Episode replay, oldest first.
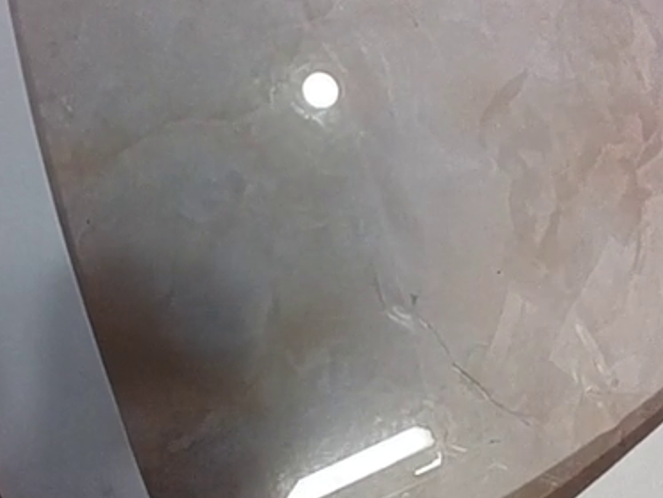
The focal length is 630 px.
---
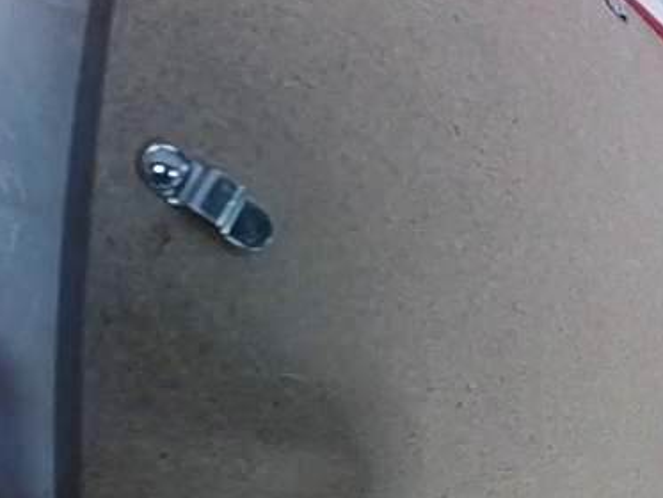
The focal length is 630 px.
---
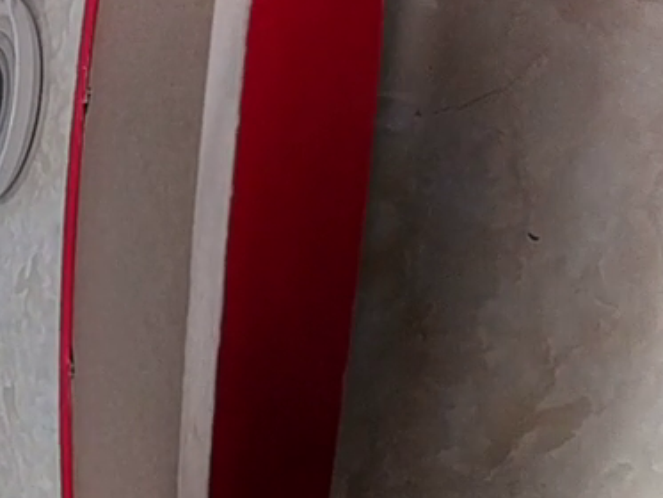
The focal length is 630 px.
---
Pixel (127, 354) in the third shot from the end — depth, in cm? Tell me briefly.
12.1 centimeters from the camera.
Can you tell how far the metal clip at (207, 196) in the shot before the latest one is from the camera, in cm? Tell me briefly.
I'd estimate 10.3 centimeters.
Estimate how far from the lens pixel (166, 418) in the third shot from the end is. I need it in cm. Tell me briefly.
Roughly 12.4 centimeters from the viewpoint.
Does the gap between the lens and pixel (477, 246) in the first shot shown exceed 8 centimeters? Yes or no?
yes
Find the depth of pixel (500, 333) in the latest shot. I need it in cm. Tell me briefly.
That's 23.3 centimeters.
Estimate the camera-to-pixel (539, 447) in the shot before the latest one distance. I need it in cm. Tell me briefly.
Close to 16.0 centimeters.
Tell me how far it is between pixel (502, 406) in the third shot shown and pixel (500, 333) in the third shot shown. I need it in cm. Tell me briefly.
2.8 centimeters or so.
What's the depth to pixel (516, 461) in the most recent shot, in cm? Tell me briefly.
Around 22.9 centimeters.
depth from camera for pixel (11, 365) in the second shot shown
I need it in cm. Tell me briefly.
9.3 centimeters, roughly.
